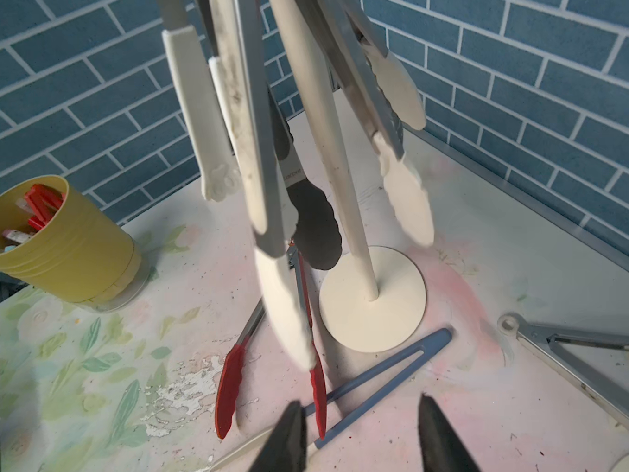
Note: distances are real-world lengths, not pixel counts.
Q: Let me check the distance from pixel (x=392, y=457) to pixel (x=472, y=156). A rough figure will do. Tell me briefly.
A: Looks like 444mm.
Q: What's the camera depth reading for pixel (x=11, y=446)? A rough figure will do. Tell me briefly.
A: It's roughly 432mm from the lens.
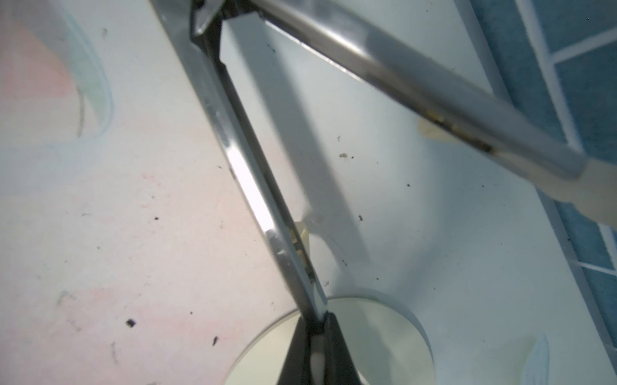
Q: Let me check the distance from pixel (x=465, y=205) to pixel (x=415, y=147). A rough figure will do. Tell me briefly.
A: Looks like 56mm.
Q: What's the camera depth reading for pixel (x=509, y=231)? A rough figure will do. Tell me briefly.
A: It's roughly 164mm from the lens.
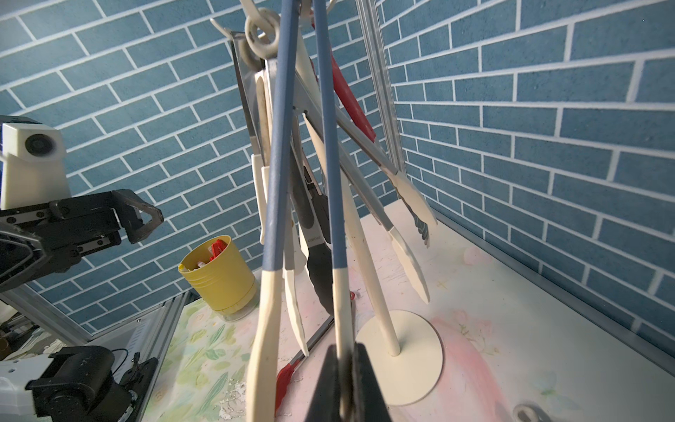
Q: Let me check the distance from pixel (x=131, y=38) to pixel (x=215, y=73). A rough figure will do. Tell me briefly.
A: Looks like 156mm.
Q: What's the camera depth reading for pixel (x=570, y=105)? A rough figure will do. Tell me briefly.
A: It's roughly 285mm from the lens.
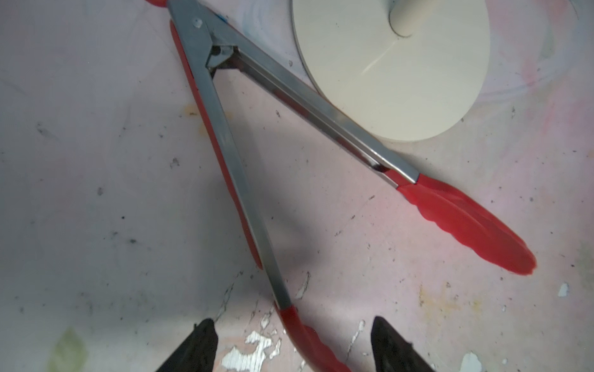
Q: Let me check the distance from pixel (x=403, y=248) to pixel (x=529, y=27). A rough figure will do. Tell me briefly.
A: Looks like 185mm.
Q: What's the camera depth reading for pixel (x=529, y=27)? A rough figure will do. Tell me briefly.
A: It's roughly 171mm from the lens.
